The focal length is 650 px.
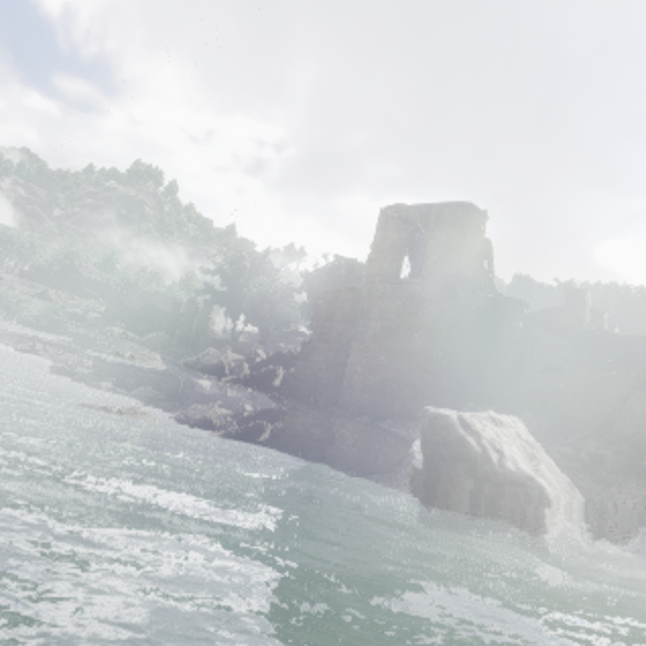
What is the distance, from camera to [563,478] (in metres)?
17.8

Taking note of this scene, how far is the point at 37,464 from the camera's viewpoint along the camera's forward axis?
48.2 feet

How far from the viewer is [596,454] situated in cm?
2235

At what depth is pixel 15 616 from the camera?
7236 mm

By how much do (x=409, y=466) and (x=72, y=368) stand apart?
22388mm

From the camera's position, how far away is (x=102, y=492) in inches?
538

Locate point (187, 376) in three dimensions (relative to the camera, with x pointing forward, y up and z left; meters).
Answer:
(44.37, -3.31, 8.50)

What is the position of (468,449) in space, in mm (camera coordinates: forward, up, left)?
(14508, -2770, -3296)

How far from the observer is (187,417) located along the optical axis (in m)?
30.5

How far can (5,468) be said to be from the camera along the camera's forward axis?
44.2 feet

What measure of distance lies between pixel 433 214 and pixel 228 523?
23.1m

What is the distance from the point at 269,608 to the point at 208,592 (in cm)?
90

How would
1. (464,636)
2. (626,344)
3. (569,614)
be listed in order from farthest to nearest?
(626,344)
(569,614)
(464,636)

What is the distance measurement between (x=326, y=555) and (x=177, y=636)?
583 cm

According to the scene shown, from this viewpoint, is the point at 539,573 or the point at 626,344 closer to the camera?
the point at 539,573

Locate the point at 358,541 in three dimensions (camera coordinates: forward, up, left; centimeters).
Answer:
(1366, -434, -82)

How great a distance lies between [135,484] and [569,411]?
18.4 m

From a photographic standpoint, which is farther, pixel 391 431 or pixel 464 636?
pixel 391 431

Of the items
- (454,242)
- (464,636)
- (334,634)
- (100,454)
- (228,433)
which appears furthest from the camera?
(454,242)

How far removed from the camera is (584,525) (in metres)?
16.4

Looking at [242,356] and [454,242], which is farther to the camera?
[242,356]

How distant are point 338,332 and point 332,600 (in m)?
27.3

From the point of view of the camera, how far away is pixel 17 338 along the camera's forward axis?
4205 centimetres
